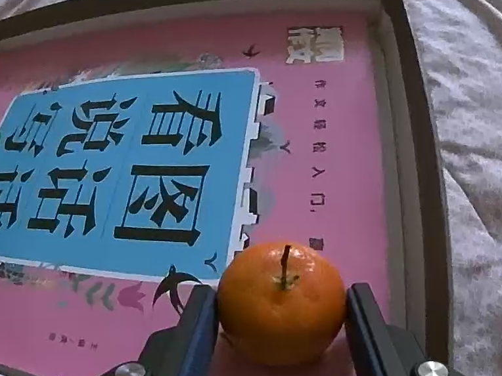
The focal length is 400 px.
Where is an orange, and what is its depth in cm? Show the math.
Position in the image: (282, 296)
Edge pixels: (218, 304), (345, 304)
Span in the image = 345 - 218 = 127 px
Actual span: about 3.6 cm
Distance = focal length * actual span / span in the image = 400 * 3.6 / 127 = 11.3 cm
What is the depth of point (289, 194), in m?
0.16
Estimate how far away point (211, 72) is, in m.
0.20
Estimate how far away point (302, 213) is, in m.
0.16
